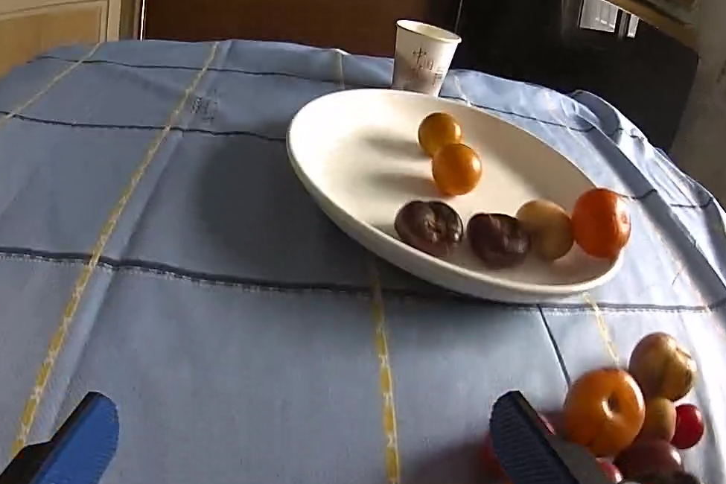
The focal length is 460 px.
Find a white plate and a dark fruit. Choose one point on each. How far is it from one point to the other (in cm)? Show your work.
White plate: pixel (357, 157), depth ≈ 34.5 cm
Dark fruit: pixel (431, 228), depth ≈ 25.2 cm
Gap in the image plane ≈ 7.0 cm
Depth gap = 34.5 - 25.2 = 9.3 cm
Distance = √(gap in the image plane² + depth gap²) = √(7.0² + 9.3²) = 11.6 cm
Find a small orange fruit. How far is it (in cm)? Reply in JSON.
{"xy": [456, 167], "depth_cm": 30.8}
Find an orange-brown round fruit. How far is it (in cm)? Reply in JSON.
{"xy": [605, 406], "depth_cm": 17.0}
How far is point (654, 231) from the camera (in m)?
0.362
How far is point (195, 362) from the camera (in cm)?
20.3
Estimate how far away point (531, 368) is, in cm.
22.2
